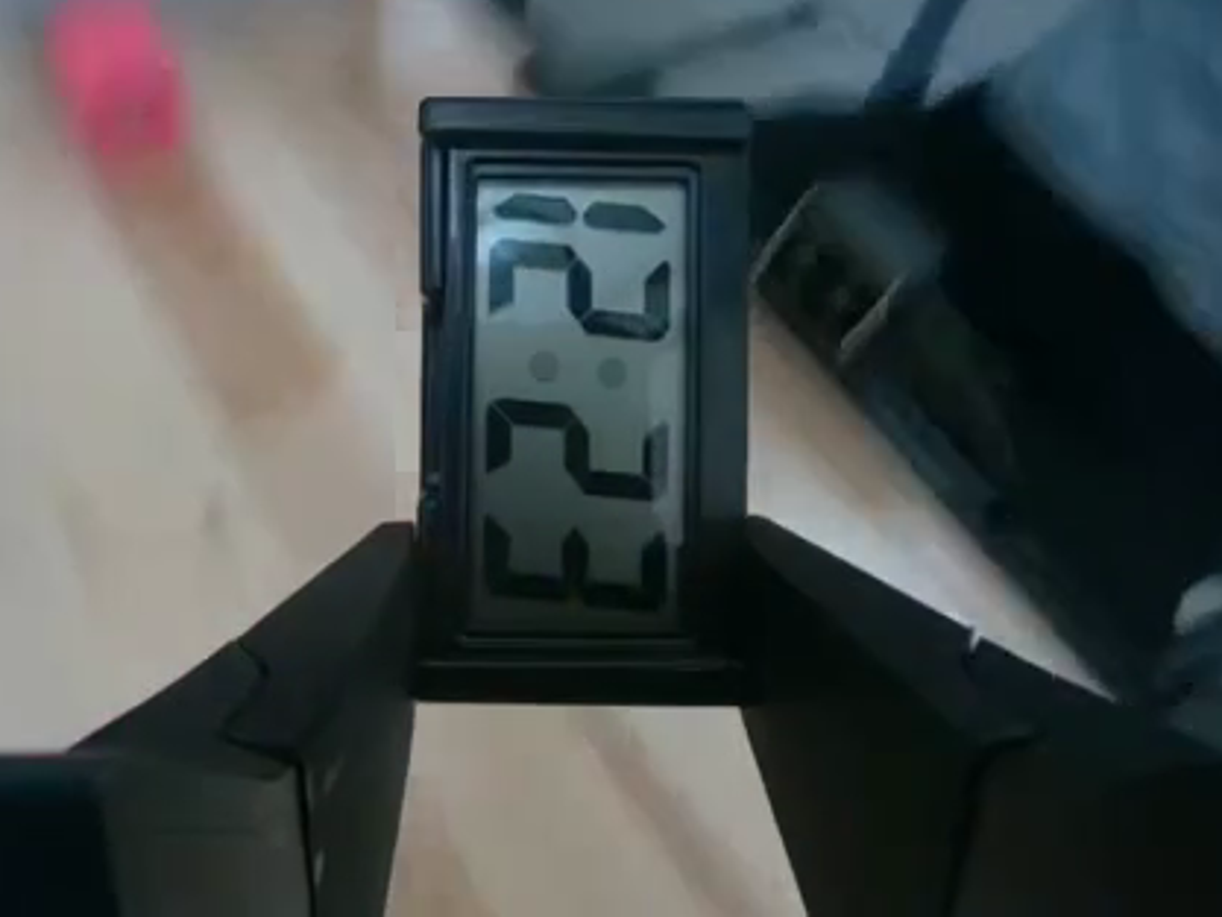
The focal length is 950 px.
What's the biggest dimension of the black digital clock (millimetres)? Reply in plain English. Answer: 60 millimeters, roughly.
To pick up the black digital clock, how wide is it across (millimetres)? Reply in plain English. Answer: Probably around 34 millimeters.
